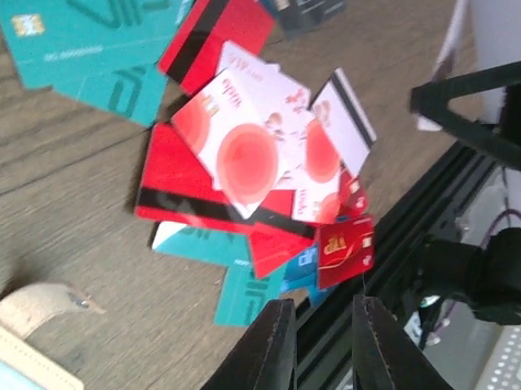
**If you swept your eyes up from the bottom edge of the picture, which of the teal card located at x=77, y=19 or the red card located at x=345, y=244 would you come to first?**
The red card

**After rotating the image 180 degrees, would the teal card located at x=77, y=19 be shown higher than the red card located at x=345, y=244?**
No

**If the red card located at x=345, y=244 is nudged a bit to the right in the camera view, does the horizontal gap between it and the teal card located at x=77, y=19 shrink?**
No

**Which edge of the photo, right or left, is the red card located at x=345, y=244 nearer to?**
Right

